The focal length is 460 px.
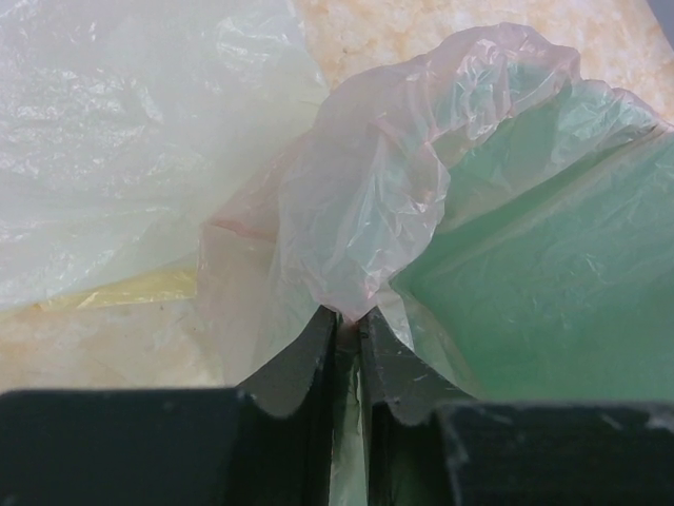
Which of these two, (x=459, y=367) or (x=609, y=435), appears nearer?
(x=609, y=435)

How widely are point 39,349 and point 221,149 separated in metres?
0.210

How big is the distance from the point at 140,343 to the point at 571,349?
1.020 ft

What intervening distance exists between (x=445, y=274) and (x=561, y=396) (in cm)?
12.0

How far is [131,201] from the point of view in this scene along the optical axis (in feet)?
0.762

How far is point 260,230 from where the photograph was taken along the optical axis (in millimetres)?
267

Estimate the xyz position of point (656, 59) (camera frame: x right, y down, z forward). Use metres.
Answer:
(0.420, -0.254, 0.580)

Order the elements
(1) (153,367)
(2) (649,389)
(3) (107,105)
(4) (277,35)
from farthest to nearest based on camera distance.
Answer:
(1) (153,367) → (4) (277,35) → (2) (649,389) → (3) (107,105)

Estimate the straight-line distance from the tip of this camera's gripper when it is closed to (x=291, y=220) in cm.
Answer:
3.6

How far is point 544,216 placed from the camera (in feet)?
0.857

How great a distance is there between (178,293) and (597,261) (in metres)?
0.299

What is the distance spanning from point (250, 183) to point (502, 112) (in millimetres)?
151

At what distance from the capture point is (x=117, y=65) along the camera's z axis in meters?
0.226

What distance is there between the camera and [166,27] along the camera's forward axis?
0.240m

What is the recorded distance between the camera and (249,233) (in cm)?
26.5

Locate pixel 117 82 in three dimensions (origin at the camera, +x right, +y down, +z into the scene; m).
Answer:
(-0.109, -0.084, 0.226)

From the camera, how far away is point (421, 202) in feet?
0.430

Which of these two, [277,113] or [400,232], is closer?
[400,232]

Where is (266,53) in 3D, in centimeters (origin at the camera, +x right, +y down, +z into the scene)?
(-4.3, -12.3, 28.1)

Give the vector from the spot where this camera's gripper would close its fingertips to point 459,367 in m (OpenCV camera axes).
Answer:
(0.096, 0.073, 0.217)

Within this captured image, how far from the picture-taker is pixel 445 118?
13.8 centimetres

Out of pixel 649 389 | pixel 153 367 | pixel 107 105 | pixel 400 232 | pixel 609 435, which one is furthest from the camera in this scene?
pixel 153 367

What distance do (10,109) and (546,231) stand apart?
284mm

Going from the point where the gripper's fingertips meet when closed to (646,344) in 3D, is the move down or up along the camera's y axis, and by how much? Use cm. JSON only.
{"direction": "down", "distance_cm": 3.4}

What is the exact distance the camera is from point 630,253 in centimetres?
24.9

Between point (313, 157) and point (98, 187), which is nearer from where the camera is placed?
point (313, 157)

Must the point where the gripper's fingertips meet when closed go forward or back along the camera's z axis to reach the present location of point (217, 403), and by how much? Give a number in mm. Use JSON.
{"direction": "back", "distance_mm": 112}
